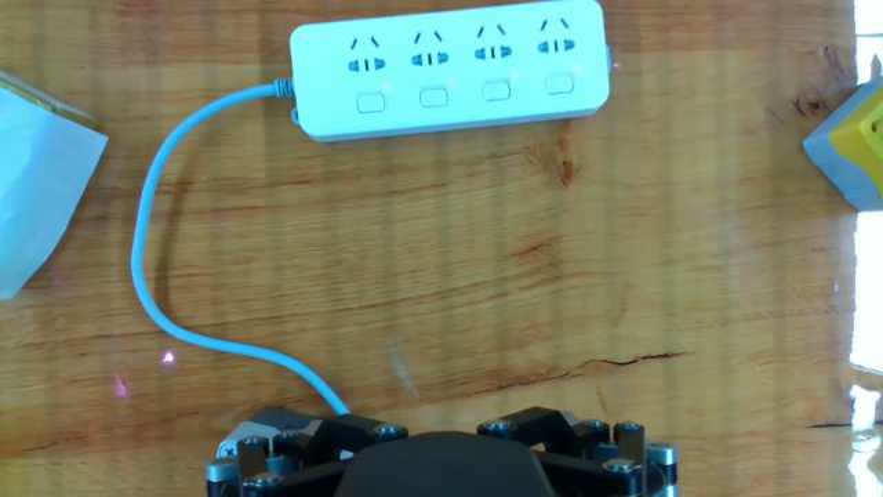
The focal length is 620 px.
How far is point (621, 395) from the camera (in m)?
0.449
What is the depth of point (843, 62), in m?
0.445
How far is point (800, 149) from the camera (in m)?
0.446
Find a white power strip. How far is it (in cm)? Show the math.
Position in the image: (421, 73)
Endpoints: (294, 85), (607, 55)
Size in the image = √((607 - 294)² + (85 - 55)²) = 314 px
True size ≈ 20.8 cm
Depth = focal length · true size / size in the image = 620 · 20.8 / 314 = 41.1 cm
